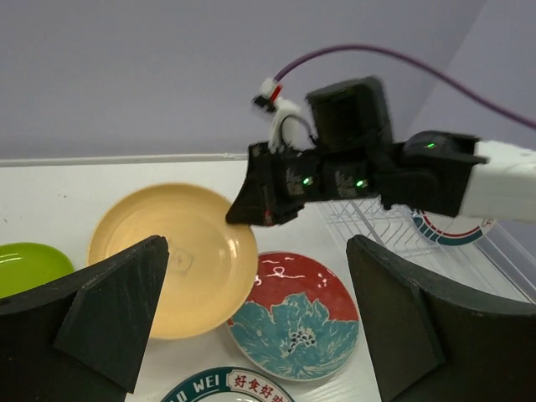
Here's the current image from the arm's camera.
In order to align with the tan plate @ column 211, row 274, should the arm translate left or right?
left
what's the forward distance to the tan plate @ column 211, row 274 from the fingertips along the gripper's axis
4.3 in
